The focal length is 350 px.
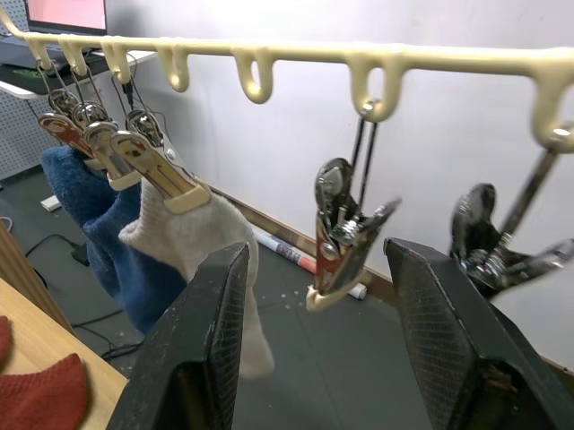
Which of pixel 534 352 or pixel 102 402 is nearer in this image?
pixel 534 352

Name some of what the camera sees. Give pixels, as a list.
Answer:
- empty clip (340,235)

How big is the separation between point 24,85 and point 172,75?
0.94 m

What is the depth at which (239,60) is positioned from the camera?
3.98 inches

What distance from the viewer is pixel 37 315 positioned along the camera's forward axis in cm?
32.6

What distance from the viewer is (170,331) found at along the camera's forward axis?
65 mm

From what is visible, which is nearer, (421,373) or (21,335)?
(421,373)

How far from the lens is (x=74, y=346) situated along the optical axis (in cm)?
30.2

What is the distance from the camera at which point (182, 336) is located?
0.207ft

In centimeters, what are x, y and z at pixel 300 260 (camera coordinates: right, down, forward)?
(4.9, 15.4, 115.7)

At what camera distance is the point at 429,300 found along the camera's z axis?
3.00 inches

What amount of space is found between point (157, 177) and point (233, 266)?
0.300 ft

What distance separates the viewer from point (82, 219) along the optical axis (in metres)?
0.22

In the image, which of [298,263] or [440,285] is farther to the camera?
[298,263]

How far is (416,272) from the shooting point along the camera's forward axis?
85 millimetres

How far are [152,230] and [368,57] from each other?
0.453 feet

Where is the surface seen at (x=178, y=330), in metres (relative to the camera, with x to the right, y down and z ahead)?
(-0.020, 0.022, 0.065)

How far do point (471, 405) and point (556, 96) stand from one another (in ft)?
0.23
